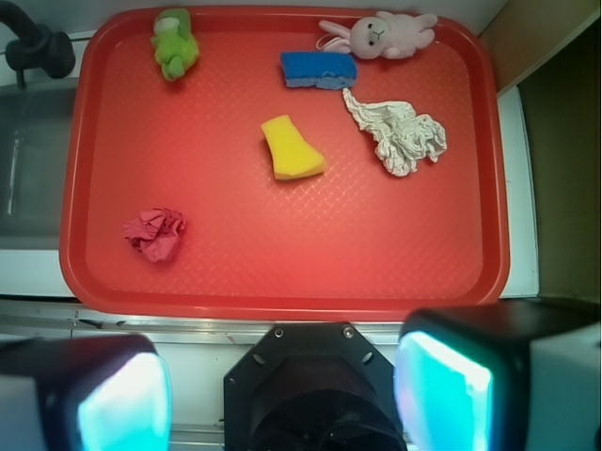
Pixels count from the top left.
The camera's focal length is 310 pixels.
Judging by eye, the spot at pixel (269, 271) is 0.286 m from the camera.
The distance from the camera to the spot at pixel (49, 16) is 0.289 m.
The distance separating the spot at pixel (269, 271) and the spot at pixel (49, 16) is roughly 0.352 m.
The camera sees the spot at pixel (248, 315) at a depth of 0.268 m.
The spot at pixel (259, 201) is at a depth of 0.291 m.
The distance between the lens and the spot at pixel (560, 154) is 0.269 m.
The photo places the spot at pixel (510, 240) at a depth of 0.296 m.
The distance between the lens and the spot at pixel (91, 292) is 0.271 m.
